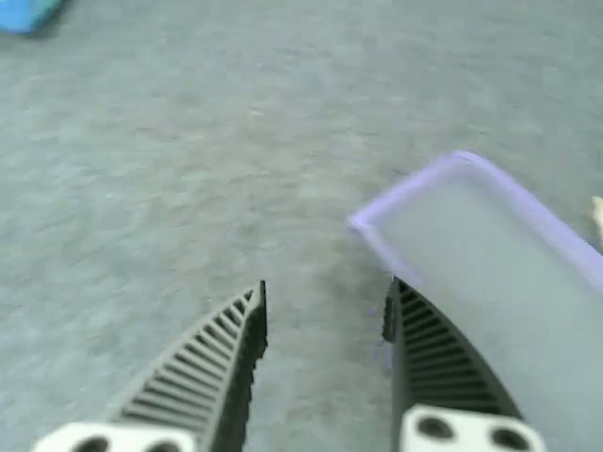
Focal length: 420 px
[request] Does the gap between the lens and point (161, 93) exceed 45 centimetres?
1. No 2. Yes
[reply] 1. No
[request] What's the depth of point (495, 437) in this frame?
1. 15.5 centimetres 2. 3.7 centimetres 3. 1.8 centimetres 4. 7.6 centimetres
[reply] 4. 7.6 centimetres
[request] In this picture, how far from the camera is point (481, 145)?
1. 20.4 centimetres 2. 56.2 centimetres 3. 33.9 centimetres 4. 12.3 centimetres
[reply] 3. 33.9 centimetres
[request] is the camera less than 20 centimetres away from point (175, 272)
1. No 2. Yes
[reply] 1. No
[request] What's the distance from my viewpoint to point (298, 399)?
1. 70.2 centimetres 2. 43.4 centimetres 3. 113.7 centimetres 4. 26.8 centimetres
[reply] 4. 26.8 centimetres
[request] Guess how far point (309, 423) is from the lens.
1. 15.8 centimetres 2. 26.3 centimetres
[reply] 2. 26.3 centimetres
